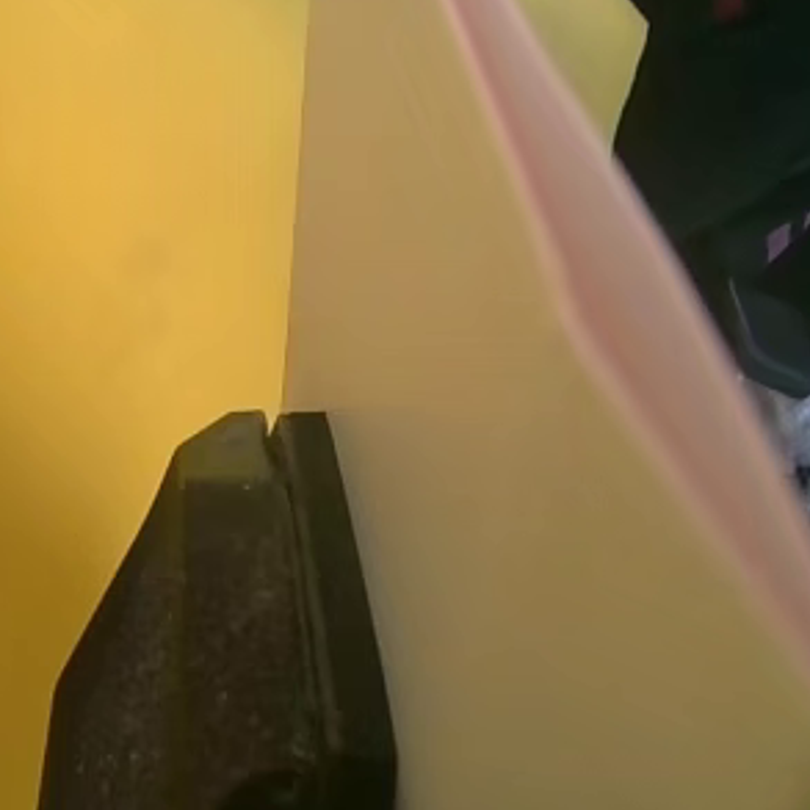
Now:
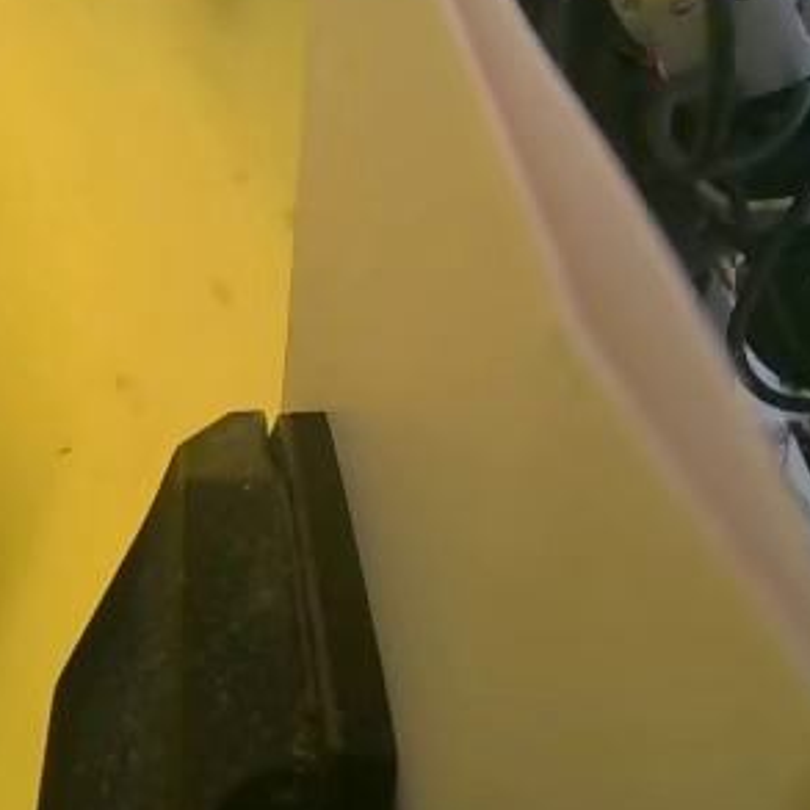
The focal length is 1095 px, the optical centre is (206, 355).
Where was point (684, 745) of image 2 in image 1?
on the gripper
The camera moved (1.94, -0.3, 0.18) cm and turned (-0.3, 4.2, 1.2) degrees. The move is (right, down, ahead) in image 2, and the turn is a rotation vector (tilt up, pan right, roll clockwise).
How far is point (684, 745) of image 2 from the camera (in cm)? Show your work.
Match in image 1: it moves with the camera, so can't triangulate
Depth by eye ~ 4.1 cm
